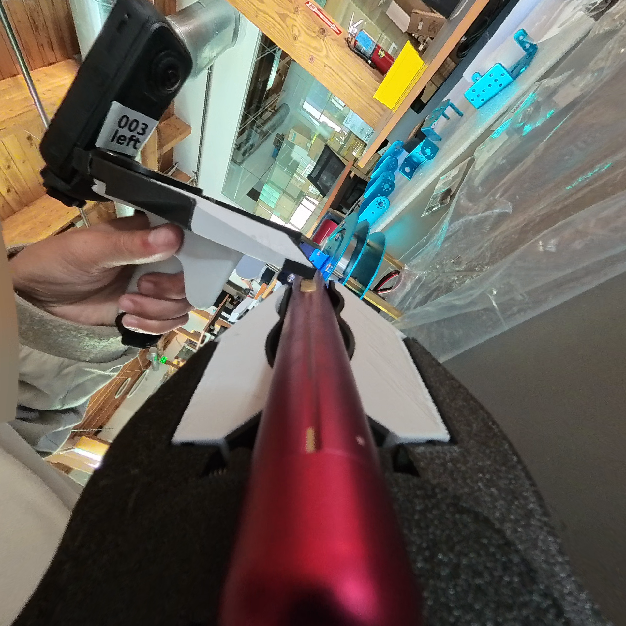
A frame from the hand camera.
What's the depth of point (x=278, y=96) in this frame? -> 4.543 meters
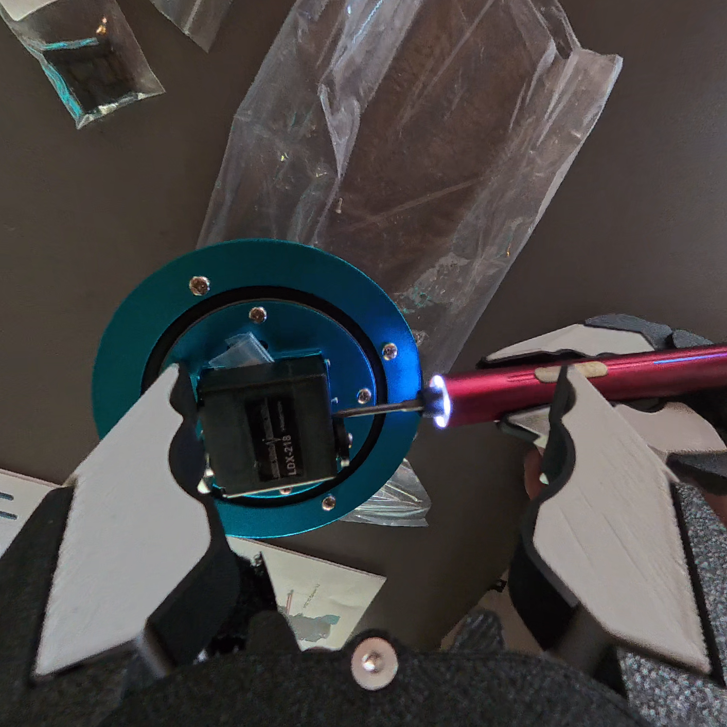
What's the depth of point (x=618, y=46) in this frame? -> 0.220 meters
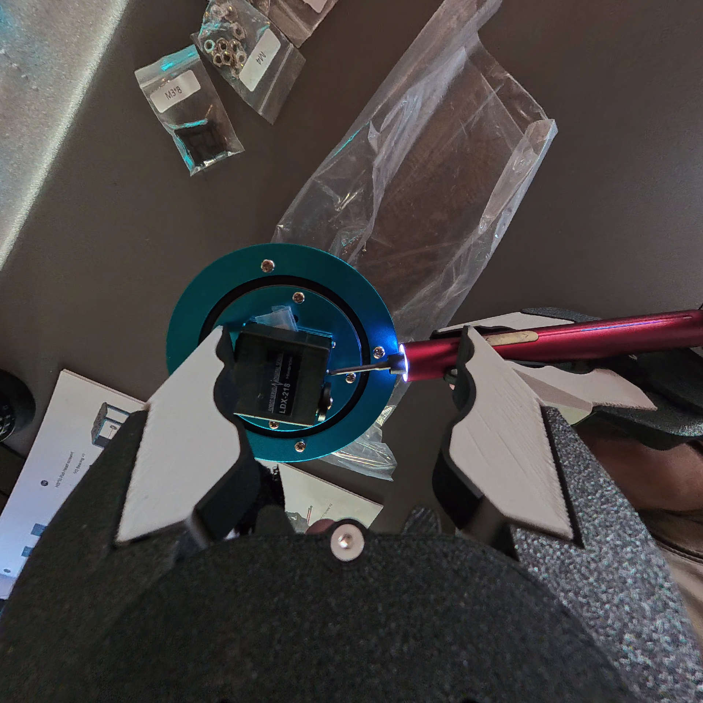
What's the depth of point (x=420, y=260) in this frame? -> 0.219 meters
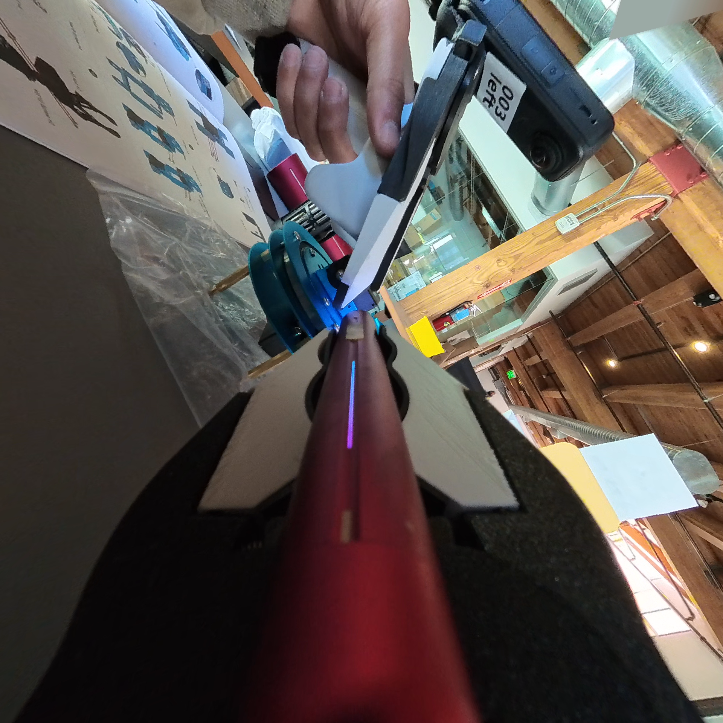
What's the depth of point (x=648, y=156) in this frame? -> 2.232 meters
